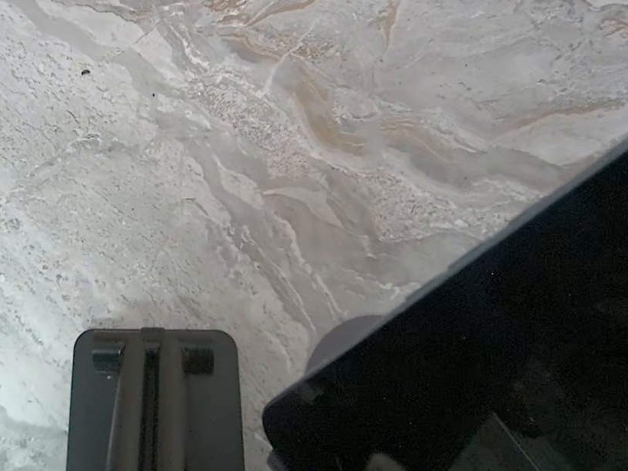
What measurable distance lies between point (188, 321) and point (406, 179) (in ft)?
0.41

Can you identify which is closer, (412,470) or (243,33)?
(412,470)

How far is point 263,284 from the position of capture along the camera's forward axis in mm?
243

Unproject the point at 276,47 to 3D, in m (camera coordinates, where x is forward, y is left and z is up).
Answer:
(0.290, 0.021, 0.098)

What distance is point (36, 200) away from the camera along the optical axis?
0.23m

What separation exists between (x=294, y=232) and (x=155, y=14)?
0.14m

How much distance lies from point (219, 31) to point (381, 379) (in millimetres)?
205

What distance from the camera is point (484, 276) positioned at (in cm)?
13.2

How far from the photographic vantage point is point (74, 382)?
20.5 cm

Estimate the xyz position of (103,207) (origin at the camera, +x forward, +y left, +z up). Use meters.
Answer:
(0.236, 0.101, 0.012)

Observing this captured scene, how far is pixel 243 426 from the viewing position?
217 millimetres

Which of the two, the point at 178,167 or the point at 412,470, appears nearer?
the point at 412,470

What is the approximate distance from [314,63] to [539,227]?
195mm

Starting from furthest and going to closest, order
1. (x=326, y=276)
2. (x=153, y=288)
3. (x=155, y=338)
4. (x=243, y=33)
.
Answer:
(x=243, y=33) → (x=326, y=276) → (x=153, y=288) → (x=155, y=338)

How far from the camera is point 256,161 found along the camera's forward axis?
263mm

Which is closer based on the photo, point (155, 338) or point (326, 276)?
point (155, 338)

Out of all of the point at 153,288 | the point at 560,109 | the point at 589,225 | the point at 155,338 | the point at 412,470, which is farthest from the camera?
the point at 560,109

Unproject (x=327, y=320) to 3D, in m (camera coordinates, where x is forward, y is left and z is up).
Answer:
(0.245, -0.003, -0.034)

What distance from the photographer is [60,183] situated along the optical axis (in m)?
0.23

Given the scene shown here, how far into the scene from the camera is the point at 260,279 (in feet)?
0.80

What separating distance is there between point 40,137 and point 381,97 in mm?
180

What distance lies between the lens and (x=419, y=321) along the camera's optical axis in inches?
5.67

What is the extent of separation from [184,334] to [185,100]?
123mm
